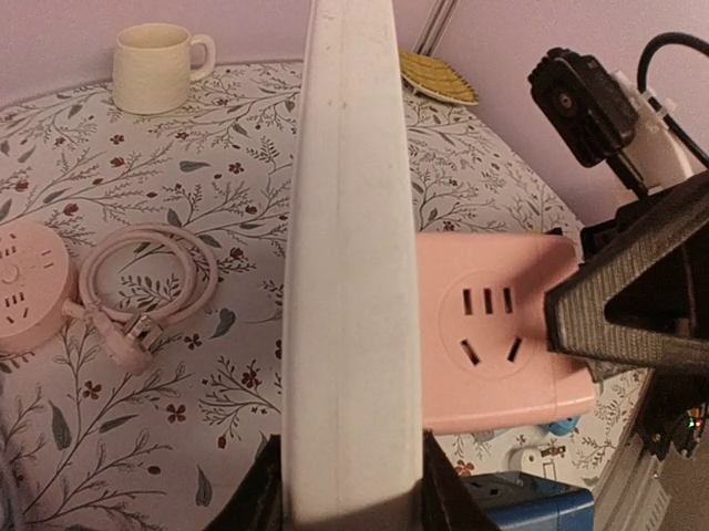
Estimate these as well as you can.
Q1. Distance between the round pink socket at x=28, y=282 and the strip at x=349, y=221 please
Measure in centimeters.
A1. Somewhere around 25.7 centimeters.

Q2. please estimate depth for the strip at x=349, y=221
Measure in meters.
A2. Roughly 0.084 meters.

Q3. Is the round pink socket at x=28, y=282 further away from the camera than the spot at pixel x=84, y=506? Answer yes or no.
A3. yes

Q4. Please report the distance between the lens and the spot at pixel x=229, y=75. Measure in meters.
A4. Close to 0.481 meters.

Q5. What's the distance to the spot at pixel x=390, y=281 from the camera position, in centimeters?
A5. 8.0 centimeters.

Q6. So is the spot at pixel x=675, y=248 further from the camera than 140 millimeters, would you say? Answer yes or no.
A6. no

